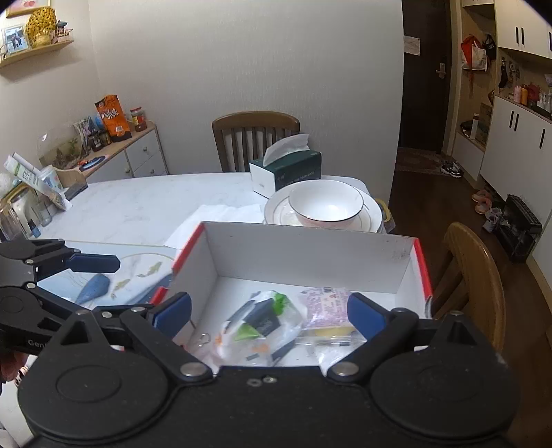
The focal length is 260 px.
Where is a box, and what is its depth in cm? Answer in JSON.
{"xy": [302, 165], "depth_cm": 54.2}
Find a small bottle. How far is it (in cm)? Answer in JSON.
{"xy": [476, 115], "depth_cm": 169.5}
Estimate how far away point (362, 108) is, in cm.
105.2
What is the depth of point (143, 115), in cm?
119.7
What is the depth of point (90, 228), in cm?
55.1
